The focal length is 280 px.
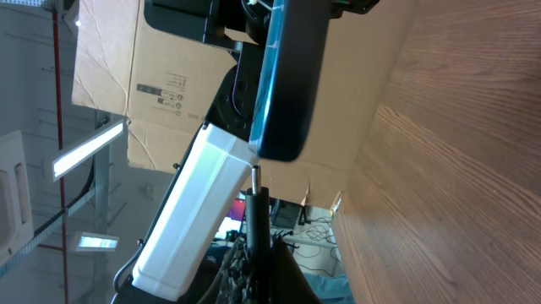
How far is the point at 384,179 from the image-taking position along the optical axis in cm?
64.1

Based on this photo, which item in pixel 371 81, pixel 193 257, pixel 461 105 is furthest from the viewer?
pixel 371 81

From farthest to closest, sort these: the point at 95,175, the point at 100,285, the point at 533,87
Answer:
the point at 100,285 > the point at 95,175 > the point at 533,87

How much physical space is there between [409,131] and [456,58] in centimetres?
16.1

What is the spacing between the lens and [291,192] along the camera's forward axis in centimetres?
89.2

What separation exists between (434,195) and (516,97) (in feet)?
0.62

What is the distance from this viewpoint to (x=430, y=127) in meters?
0.52

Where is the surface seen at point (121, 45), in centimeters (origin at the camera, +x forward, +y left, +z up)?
(72.9, 39.3, 28.2)

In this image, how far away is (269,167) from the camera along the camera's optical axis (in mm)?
868

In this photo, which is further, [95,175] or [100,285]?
[100,285]

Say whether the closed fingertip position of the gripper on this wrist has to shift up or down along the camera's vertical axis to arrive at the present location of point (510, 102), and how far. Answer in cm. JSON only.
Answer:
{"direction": "up", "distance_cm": 10.0}

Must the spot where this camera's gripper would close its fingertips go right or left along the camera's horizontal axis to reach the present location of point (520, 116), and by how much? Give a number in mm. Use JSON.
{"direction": "right", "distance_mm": 326}

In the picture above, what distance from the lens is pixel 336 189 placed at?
873 mm

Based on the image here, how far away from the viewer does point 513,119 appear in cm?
35.9

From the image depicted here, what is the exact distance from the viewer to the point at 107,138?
3632 mm

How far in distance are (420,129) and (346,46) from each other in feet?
1.00

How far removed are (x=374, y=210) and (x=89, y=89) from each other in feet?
2.73

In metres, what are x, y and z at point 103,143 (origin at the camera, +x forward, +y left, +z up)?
(3.562, 2.149, 0.085)

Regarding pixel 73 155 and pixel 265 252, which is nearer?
pixel 265 252

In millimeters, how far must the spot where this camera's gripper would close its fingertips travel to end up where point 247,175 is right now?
146

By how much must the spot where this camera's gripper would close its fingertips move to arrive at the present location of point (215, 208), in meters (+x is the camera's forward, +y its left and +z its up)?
(0.154, 0.047, -0.017)

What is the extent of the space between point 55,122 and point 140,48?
12.117 ft

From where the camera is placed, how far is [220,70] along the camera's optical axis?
2.444 feet

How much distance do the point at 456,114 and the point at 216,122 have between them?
0.43 metres

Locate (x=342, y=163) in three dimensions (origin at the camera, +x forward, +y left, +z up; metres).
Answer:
(0.841, -0.229, -0.040)

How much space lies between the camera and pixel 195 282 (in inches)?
12.43

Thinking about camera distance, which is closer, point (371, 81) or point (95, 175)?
point (371, 81)
